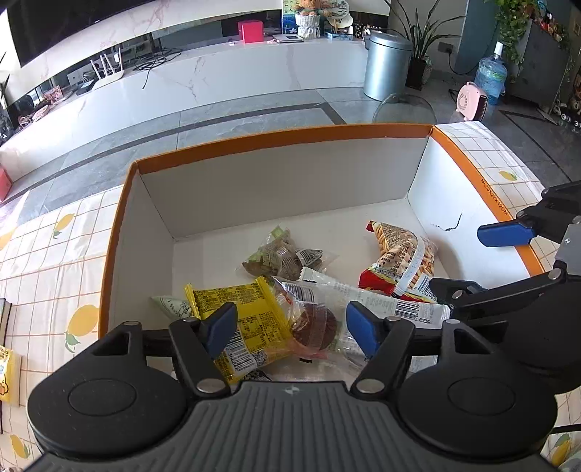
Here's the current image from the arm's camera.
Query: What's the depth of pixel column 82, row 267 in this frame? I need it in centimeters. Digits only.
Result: 26.3
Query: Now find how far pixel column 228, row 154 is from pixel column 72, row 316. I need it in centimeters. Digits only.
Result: 25.4
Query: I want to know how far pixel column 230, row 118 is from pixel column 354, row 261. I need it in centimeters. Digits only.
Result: 117.6
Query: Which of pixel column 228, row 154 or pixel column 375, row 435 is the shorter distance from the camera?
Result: pixel column 375, row 435
